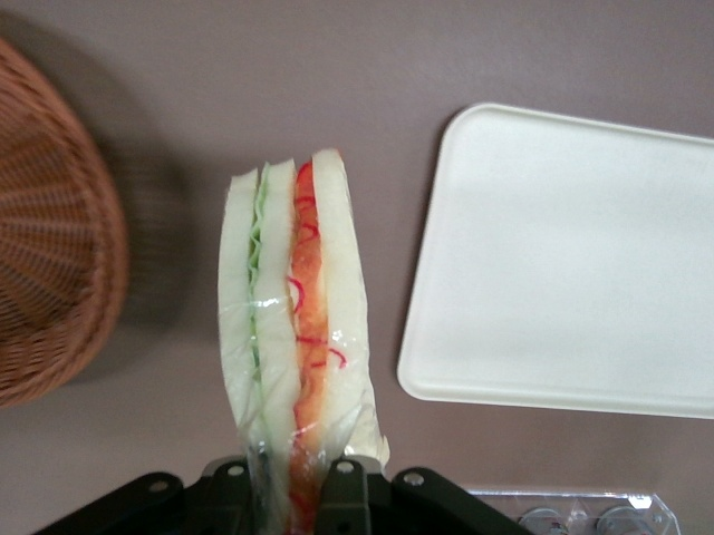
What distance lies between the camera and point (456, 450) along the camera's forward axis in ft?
1.48

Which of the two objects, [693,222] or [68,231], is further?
[693,222]

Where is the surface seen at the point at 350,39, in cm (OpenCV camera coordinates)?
(-0.7, -16.9, 31.1)

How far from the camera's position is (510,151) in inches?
13.58

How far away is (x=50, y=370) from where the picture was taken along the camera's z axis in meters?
0.32

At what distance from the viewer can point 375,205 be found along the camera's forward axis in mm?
354

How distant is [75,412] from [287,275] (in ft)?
1.25

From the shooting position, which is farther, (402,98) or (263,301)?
(402,98)

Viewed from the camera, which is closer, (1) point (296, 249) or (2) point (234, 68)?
(1) point (296, 249)

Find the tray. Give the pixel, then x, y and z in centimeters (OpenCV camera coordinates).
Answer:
(569,269), at (18.7, -0.4, 38.5)

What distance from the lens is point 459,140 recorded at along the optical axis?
33.9 centimetres

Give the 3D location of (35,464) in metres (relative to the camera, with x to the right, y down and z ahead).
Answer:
(-0.312, 0.184, 0.414)

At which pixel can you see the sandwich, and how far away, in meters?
(292,336), 0.128 meters

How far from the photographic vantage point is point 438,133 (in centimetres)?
33.9

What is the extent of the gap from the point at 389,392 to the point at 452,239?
16.2 centimetres

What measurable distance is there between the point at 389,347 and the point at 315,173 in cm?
27.4

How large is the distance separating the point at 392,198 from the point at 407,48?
0.365 feet

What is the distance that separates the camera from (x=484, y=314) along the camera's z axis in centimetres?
39.4

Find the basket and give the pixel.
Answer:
(45, 290)

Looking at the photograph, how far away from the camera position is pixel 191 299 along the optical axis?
0.37 m
